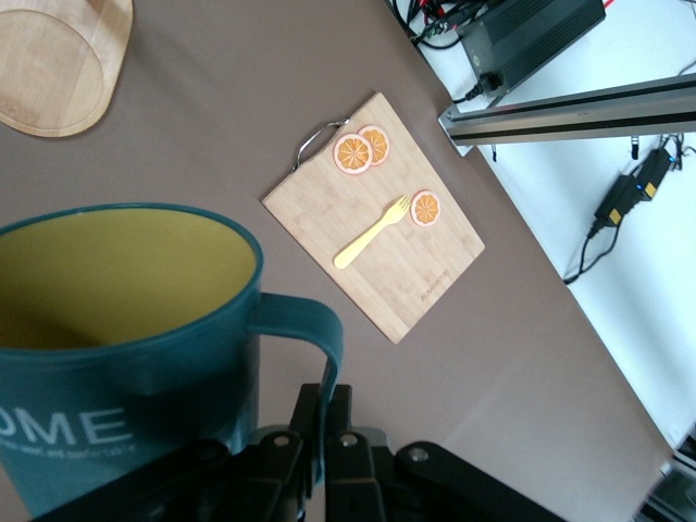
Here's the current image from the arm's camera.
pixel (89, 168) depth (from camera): 504 millimetres
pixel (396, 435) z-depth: 783 millimetres
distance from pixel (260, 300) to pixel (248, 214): 491 millimetres
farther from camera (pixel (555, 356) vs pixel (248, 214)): pixel (555, 356)
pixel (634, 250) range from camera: 960 millimetres
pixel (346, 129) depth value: 606 millimetres
